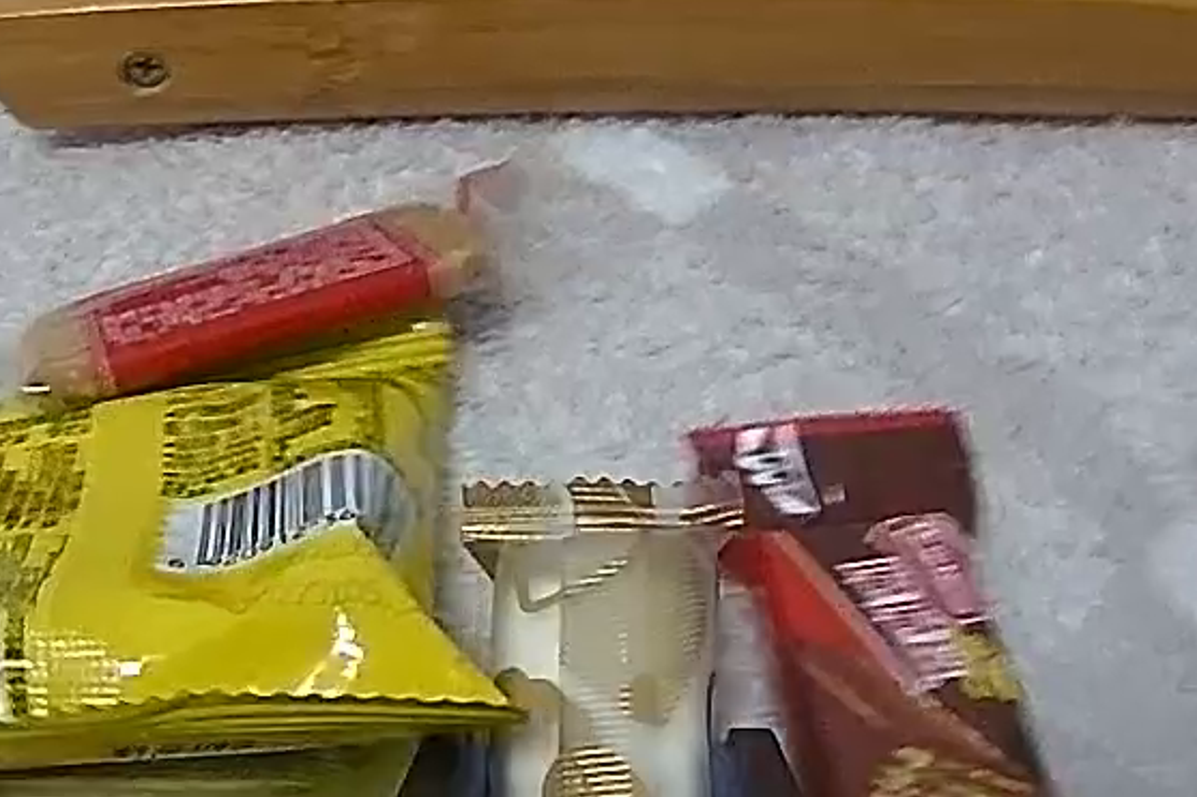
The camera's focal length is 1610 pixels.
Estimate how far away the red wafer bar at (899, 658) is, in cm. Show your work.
Real size ≈ 2.6 cm
Edge pixels: (778, 689), (995, 634)
Apparent size = √((995 - 778)² + (689 - 634)²) = 224 px
Depth = focal length × real size / apparent size = 1610 × 2.6 / 224 = 18.7 cm
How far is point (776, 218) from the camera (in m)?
0.251
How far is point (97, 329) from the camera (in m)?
0.217
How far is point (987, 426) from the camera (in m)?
0.220
